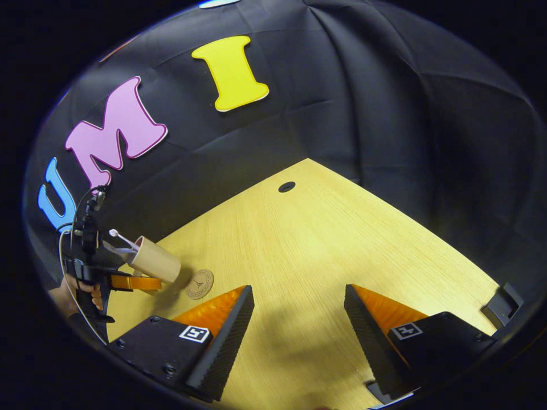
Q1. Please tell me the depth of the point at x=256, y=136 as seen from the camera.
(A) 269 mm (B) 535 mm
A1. B

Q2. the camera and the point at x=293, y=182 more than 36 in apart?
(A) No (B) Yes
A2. A

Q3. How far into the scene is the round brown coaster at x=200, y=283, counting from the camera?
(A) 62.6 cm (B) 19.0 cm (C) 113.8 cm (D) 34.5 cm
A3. D

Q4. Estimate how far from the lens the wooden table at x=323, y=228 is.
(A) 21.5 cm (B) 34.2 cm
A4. B

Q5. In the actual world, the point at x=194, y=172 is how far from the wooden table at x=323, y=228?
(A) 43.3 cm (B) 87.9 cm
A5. A

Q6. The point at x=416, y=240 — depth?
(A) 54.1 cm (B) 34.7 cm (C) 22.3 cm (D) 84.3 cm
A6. C

